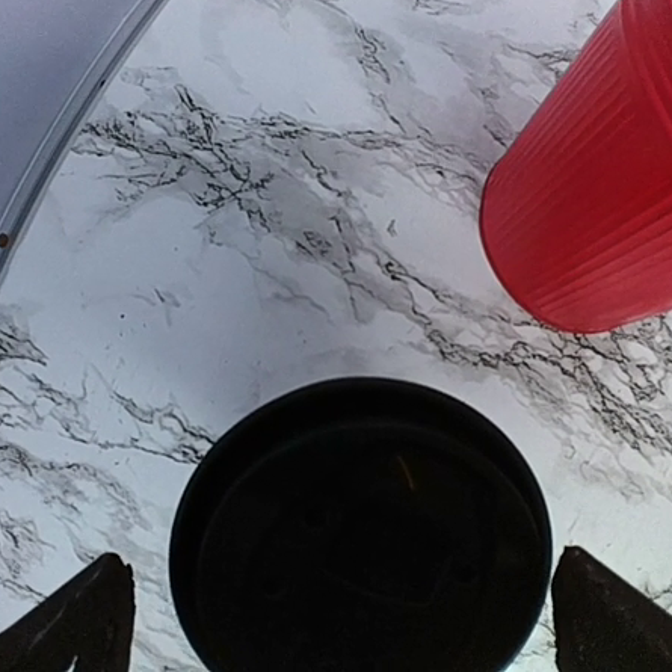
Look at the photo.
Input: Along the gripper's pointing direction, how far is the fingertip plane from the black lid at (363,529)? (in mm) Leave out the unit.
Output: 7
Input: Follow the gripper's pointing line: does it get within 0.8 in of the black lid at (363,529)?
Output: yes
